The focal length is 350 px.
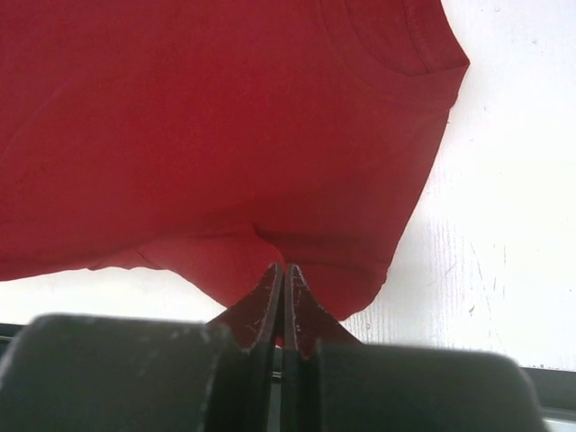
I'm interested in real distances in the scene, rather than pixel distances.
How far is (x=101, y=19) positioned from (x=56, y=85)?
8.9 centimetres

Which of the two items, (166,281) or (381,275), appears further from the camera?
(166,281)

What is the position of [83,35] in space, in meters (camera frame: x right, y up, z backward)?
(-0.211, 0.190, -0.356)

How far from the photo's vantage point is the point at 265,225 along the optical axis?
0.311 metres

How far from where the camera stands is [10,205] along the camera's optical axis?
0.414 m

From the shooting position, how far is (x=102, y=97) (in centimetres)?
35.5

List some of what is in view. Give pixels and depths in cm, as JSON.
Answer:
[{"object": "red cloth", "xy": [225, 116], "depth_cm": 30.9}]

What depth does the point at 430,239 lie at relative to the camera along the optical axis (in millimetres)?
265

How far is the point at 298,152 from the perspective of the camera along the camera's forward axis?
0.953 feet

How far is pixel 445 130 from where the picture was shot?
0.256 meters

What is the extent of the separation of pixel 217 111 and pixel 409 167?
171mm

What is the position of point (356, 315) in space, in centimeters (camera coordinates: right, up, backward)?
(5.6, -7.8, -28.9)

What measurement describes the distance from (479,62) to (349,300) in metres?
0.199

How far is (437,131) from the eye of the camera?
0.258 m

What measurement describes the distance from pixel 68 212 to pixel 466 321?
40.5cm

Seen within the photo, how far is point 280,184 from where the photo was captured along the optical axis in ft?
0.987

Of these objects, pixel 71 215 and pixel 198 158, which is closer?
pixel 198 158

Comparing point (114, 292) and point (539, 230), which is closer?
point (539, 230)
